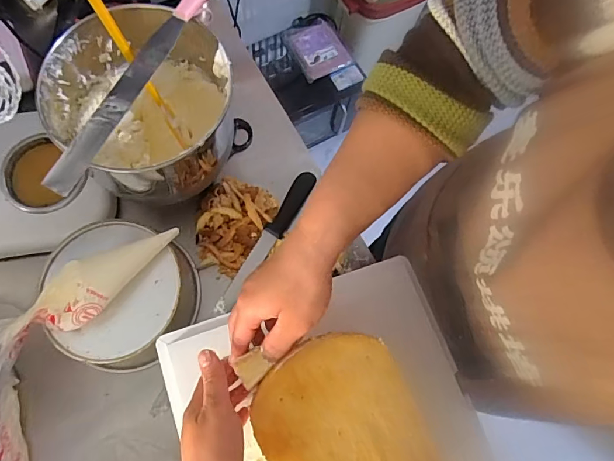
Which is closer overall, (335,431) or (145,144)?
(335,431)

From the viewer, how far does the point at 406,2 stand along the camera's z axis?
1.265m

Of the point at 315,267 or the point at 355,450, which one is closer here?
the point at 315,267

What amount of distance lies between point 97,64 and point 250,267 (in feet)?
1.139

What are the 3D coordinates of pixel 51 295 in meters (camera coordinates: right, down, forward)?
(-0.312, 0.080, 0.486)

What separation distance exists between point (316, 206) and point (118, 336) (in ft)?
1.099

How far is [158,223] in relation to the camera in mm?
612

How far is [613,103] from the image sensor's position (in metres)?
0.252

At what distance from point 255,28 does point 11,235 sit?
107.5cm

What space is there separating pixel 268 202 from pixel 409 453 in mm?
390

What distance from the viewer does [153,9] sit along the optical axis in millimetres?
515

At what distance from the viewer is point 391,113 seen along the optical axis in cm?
34.2

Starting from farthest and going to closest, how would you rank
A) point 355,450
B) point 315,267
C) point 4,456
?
point 4,456, point 355,450, point 315,267

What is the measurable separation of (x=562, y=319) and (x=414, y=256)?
11.19 inches

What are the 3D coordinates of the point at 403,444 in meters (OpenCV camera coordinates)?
(0.084, 0.189, 0.379)

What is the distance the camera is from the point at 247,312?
35.2 centimetres

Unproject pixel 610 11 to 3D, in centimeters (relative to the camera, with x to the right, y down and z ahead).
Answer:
(16.4, -11.9, 25.1)

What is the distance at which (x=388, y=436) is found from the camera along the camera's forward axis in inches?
14.91

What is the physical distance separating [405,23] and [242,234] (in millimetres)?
1043

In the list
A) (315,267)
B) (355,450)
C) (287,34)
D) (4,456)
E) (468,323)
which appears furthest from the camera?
(287,34)

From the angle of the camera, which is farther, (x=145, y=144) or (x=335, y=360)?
(x=145, y=144)

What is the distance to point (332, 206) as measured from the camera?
337 mm

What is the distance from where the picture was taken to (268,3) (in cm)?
130.9
